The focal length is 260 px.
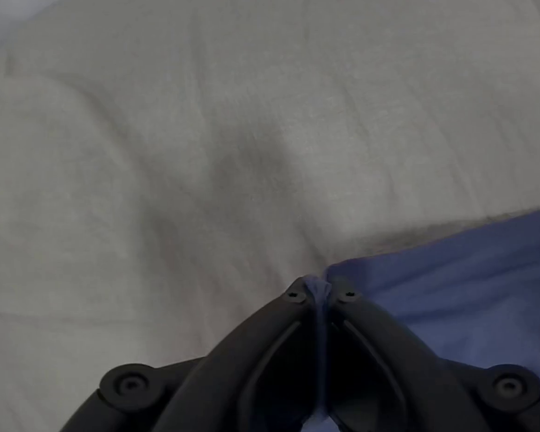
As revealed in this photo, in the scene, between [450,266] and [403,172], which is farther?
[403,172]

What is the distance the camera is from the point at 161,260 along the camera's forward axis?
0.556ft

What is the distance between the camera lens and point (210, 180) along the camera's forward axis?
0.599 feet

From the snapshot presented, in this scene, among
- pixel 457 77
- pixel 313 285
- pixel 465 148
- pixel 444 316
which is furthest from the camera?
pixel 457 77

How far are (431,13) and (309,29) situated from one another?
0.186m

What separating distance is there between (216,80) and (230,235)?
139 millimetres

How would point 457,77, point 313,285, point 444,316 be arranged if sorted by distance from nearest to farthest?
point 313,285
point 444,316
point 457,77

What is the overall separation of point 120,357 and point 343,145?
22.2cm

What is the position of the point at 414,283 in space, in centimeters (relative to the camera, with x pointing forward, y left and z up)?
(13.7, -8.2, -4.3)

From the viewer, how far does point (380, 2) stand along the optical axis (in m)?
0.243

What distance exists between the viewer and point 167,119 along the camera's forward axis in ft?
0.666

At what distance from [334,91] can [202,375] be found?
0.210m

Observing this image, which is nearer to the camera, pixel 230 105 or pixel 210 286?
pixel 210 286

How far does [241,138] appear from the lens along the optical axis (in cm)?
19.0

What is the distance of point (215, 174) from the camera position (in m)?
0.183

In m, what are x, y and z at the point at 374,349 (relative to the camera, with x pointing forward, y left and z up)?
(0.065, -0.027, -0.039)

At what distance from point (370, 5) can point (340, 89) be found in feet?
0.572

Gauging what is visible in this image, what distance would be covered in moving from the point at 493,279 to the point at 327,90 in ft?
0.639

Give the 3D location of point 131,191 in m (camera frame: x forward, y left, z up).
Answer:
(0.186, 0.106, 0.014)

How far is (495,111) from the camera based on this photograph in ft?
0.575

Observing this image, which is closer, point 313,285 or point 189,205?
point 313,285

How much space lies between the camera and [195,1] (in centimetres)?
27.6

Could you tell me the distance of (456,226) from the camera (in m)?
0.154
